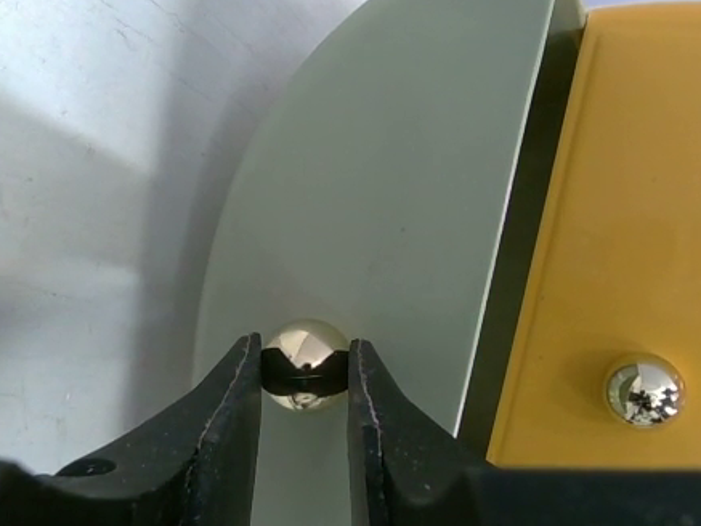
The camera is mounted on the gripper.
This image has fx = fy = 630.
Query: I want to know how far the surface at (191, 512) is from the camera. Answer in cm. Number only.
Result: 7.3
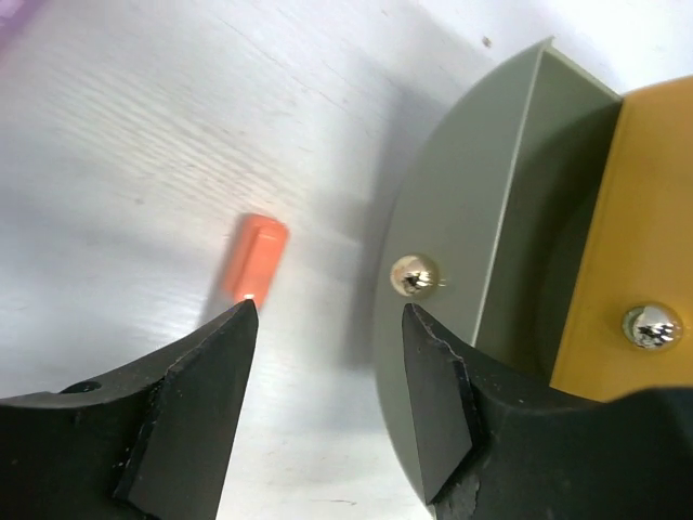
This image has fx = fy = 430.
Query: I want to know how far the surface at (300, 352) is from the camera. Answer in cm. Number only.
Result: 25.0
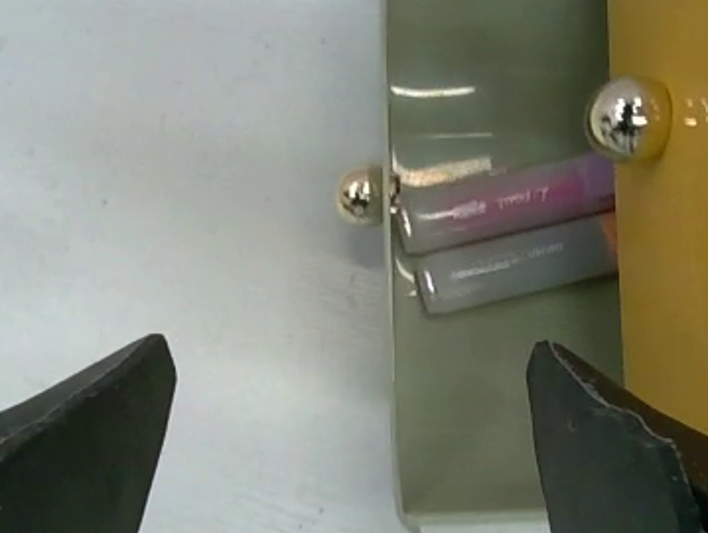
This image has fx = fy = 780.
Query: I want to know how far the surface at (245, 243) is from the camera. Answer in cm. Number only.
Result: 33.6
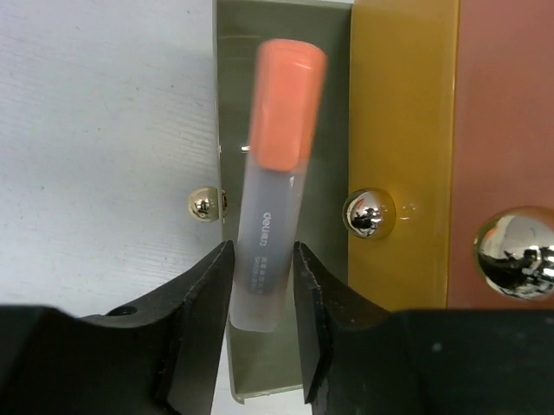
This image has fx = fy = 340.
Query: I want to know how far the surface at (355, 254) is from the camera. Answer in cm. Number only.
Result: 18.5
